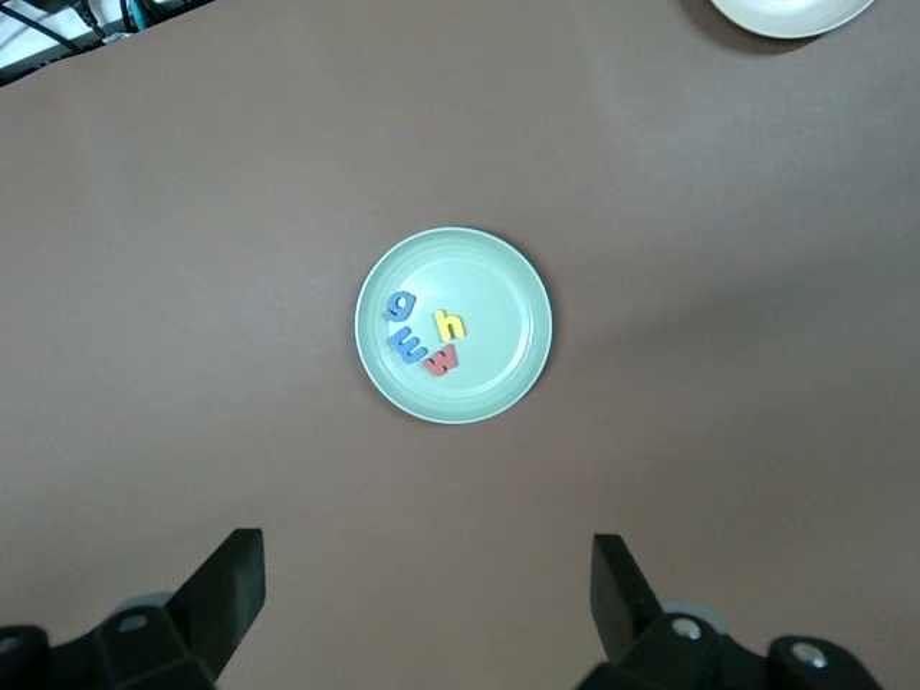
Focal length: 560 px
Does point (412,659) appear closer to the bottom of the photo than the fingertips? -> yes
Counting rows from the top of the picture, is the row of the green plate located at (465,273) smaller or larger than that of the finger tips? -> smaller
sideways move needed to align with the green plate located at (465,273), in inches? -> 0.4in to the right
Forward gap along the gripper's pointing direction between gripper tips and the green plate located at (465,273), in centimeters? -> 42.4cm
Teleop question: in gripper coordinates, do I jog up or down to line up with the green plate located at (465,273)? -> up
